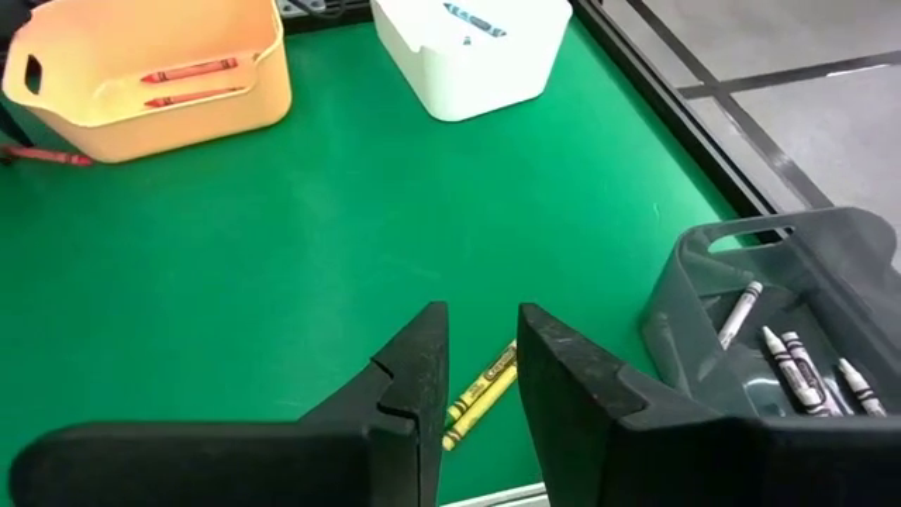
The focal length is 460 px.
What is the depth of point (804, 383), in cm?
27.9
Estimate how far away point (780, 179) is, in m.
1.48
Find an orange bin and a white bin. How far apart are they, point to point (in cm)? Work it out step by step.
Orange bin: at (92, 44), depth ≈ 40.9 cm
White bin: at (473, 72), depth ≈ 38.4 cm
Difference in the image plane ≈ 34.6 cm
Depth difference = 40.9 - 38.4 = 2.5 cm
Total distance = √(difference in the image plane² + depth difference²) = √(34.6² + 2.5²) = 34.7 cm
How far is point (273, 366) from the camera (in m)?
0.30
